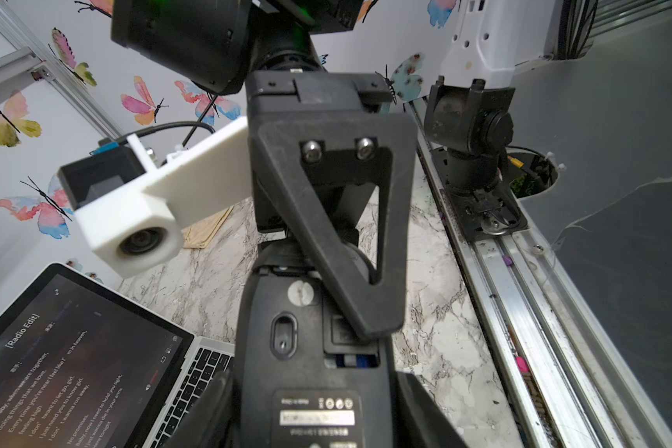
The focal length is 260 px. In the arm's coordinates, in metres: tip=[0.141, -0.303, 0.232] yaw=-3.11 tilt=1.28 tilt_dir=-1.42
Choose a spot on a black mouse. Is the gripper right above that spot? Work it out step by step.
Black mouse: at (283, 315)
Where the gripper would land: (312, 385)
Gap right in the picture ~ 0.001 m
Gap up in the picture ~ 0.012 m
Picture right, in the arm's axes = (cos(yaw), sin(yaw)) = (cos(-3.11), sin(-3.11)) = (-1.000, -0.032)
Picture up, in the arm's axes = (-sin(yaw), cos(yaw)) = (0.032, -1.000)
Move = gap right * picture right + gap up * picture up = 0.001 * (-1.000, -0.032) + 0.012 * (0.032, -1.000) = (-0.001, -0.012) m
New position = tip + move = (0.141, -0.303) + (-0.001, -0.012) = (0.140, -0.315) m
Length of the move = sqrt((-0.001)**2 + (-0.012)**2) = 0.012 m
Lined up (within 0.02 m)? 0.012 < 0.02, so yes
